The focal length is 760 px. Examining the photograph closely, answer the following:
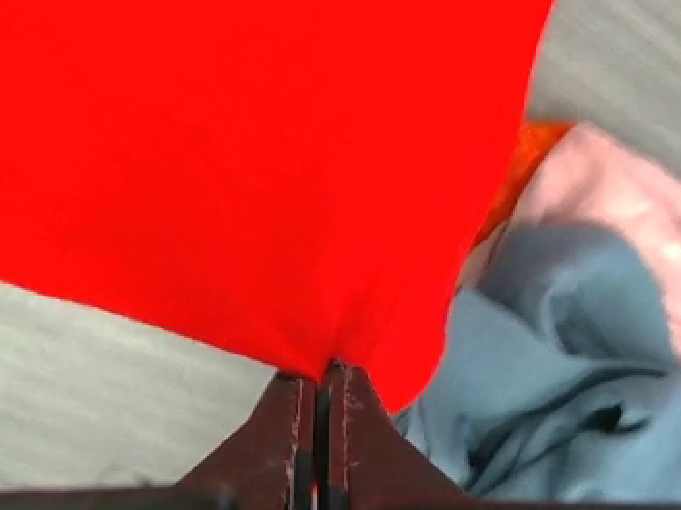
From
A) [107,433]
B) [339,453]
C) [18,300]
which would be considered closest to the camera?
[339,453]

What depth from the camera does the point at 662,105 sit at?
12.51 inches

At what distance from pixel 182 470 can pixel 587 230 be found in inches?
7.31

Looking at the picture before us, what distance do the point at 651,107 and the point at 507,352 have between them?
0.463ft

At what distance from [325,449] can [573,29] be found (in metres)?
0.247

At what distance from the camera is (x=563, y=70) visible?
301 mm

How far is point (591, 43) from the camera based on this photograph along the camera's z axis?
0.301 metres

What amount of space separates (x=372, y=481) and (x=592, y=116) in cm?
26.1

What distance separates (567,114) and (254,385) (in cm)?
16.8

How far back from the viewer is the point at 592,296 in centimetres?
25.4

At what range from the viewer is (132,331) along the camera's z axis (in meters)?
0.286

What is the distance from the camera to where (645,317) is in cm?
27.0

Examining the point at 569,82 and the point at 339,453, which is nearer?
the point at 339,453

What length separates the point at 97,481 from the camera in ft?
0.990

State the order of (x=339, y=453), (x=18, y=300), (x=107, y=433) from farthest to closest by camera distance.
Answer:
(x=107, y=433) > (x=18, y=300) > (x=339, y=453)

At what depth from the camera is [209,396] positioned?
0.995 feet

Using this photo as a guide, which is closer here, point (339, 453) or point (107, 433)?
point (339, 453)

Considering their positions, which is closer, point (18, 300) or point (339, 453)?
point (339, 453)

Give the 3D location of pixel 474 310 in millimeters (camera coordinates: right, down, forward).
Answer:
(42, 17, 236)

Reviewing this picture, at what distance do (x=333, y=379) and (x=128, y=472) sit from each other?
0.206m

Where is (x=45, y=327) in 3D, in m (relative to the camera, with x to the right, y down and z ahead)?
(-0.109, 0.027, 0.277)

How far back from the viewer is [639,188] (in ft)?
0.853

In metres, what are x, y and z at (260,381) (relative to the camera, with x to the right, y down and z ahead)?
(-0.033, 0.052, 0.307)
